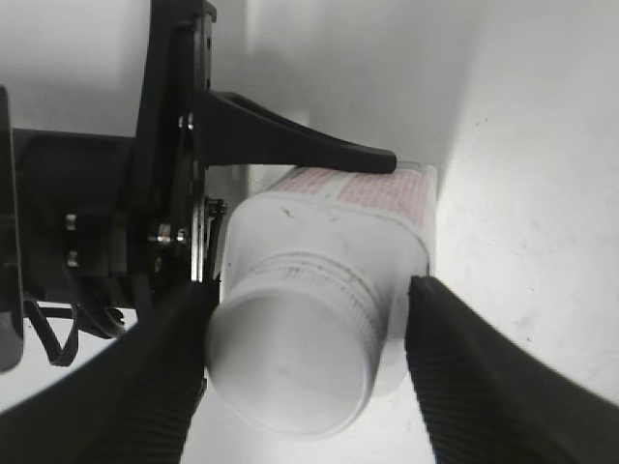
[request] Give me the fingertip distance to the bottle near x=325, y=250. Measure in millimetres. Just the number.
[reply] 22
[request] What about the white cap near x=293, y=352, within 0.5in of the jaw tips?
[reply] No
